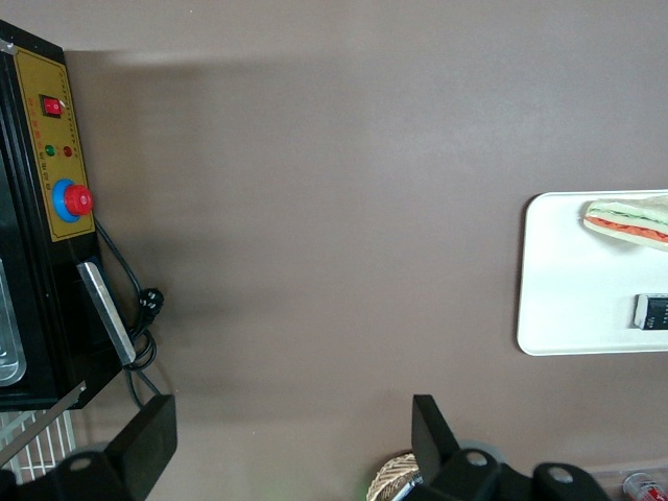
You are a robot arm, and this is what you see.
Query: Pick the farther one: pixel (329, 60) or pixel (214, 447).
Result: pixel (214, 447)
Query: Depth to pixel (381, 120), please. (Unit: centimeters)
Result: 56.9
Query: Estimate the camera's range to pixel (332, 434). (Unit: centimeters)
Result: 67.1
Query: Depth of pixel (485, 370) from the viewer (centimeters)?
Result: 65.1
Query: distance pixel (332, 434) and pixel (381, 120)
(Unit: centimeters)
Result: 50.4
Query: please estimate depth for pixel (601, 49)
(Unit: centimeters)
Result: 55.3
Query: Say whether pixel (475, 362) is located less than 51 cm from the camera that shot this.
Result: no
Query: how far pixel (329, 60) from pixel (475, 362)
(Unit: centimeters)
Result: 50.7
